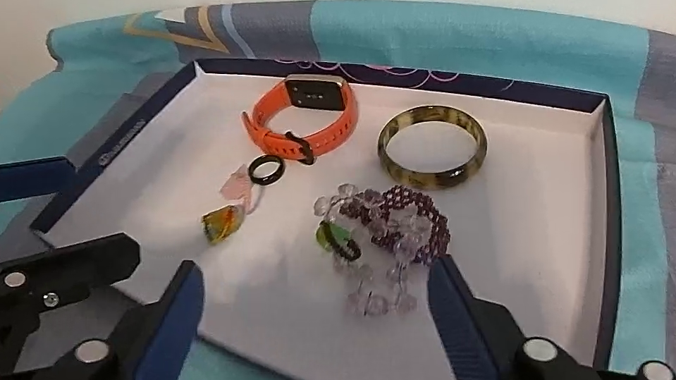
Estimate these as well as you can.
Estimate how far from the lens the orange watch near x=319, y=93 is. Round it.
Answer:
28 cm
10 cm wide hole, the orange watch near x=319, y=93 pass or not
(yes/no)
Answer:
yes
